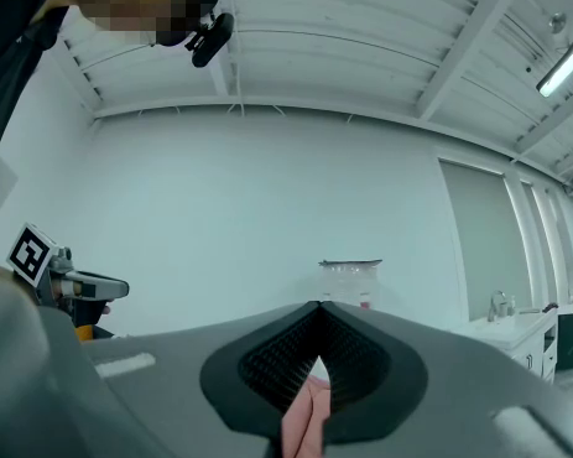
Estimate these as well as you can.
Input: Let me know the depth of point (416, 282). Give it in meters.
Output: It's 1.079 m away.
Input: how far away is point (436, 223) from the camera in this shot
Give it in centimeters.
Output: Somewhere near 119.7 cm.
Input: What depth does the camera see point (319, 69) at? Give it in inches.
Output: Estimated at 49.5 in.
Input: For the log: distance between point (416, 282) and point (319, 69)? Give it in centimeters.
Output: They're about 187.4 cm apart.
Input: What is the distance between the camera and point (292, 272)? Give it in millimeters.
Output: The depth is 1177 mm.
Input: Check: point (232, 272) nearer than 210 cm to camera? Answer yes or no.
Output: Yes
